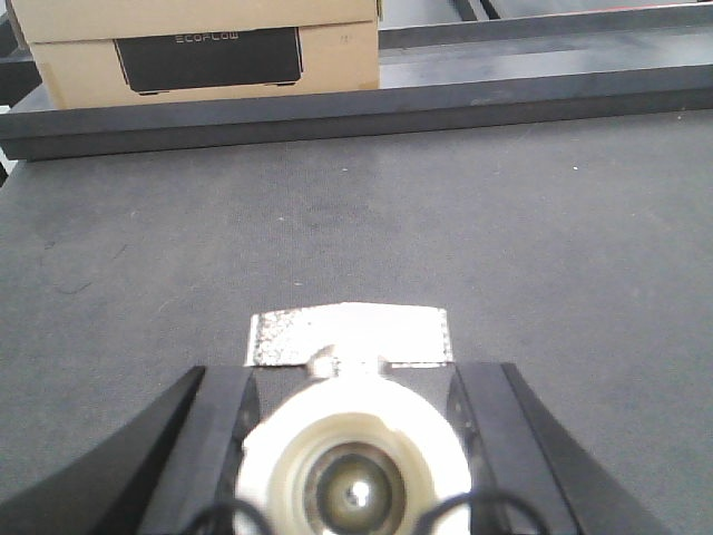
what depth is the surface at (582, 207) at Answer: I'd estimate 69.5 cm.
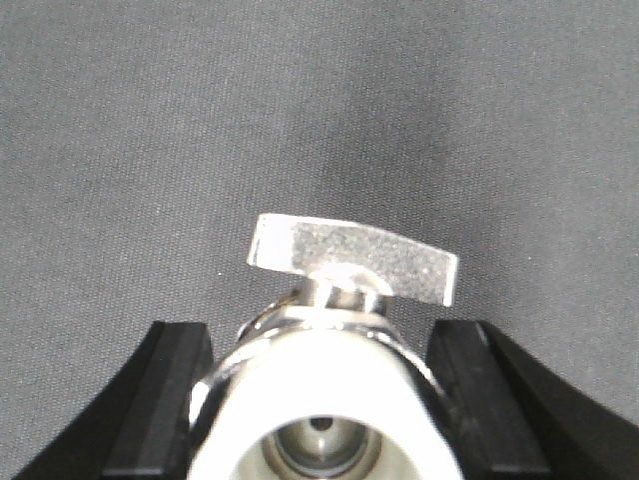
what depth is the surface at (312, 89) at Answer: I'd estimate 28.0 cm.
